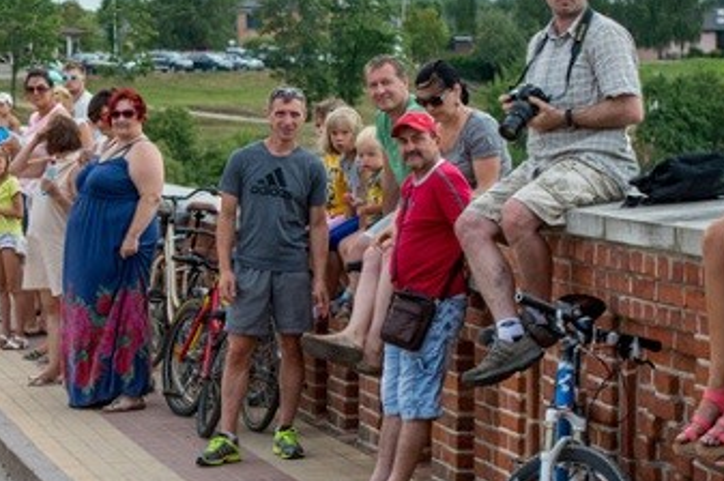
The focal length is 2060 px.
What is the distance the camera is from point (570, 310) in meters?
7.81

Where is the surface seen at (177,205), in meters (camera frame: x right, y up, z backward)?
(-1.39, 0.27, -15.39)

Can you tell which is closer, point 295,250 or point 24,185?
point 295,250

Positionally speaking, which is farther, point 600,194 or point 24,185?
point 24,185

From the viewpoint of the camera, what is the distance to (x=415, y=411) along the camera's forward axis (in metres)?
9.57

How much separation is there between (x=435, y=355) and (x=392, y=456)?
59cm

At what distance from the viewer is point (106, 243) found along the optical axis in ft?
43.5

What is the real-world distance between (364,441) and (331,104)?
2.93 m

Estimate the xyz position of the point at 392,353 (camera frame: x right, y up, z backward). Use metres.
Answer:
(0.14, -0.53, -9.72)

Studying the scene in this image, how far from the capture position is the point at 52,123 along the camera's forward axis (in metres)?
14.8

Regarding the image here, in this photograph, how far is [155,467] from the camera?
443 inches

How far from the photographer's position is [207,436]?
12113mm

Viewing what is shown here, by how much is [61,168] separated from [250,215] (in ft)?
11.9

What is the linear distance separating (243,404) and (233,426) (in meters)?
0.87

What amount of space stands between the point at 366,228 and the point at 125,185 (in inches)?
81.6

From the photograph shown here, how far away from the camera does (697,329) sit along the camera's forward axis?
302 inches

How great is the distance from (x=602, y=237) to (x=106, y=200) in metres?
5.53

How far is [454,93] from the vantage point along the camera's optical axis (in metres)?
10.2

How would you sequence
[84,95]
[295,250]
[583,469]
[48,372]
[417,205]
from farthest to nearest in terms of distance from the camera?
[84,95]
[48,372]
[295,250]
[417,205]
[583,469]

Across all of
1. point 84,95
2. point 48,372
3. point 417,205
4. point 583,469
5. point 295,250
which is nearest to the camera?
point 583,469

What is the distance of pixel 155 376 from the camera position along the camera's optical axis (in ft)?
48.8

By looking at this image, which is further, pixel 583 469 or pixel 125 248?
pixel 125 248

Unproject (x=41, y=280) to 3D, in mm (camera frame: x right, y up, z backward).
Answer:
(-2369, -294, -15113)
